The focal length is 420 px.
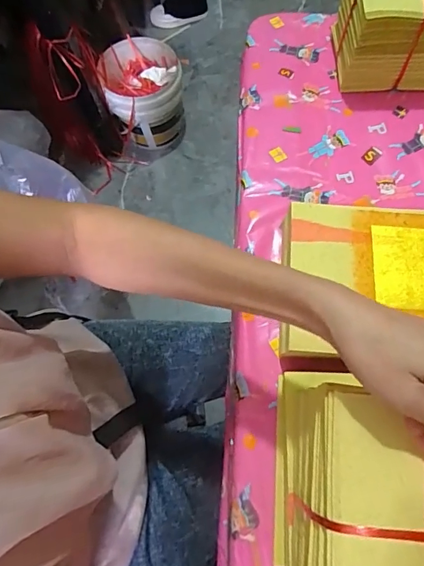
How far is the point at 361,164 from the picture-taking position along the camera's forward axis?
52.7cm

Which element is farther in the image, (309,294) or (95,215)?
(95,215)

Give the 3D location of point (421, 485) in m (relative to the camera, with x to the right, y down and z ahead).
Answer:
(0.137, 0.127, 0.287)

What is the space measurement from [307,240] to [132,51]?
1.119 meters

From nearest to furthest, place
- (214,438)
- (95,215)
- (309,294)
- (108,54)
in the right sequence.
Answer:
(309,294), (95,215), (214,438), (108,54)

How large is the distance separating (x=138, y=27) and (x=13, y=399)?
64.71 inches

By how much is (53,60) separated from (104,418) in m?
0.915

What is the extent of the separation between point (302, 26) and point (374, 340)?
544 millimetres

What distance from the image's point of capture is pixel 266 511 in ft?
1.417

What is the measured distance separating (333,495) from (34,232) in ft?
0.888

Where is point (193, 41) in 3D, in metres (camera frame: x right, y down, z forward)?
(-0.071, -0.960, 1.535)

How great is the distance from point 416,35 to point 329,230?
27.5 centimetres

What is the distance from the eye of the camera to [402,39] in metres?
0.465

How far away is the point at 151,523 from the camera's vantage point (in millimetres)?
551

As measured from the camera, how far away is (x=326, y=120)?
548 mm

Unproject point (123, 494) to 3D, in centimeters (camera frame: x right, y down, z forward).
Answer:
(-9.1, 21.6, 50.4)

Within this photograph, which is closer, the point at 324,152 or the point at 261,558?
the point at 261,558

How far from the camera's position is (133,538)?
51.4cm

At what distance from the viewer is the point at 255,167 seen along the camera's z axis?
53.9 cm

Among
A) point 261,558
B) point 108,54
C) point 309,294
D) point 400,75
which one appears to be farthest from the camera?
point 108,54

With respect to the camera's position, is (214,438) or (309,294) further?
(214,438)

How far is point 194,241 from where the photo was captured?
12.78 inches

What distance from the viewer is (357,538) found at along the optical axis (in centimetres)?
28.3
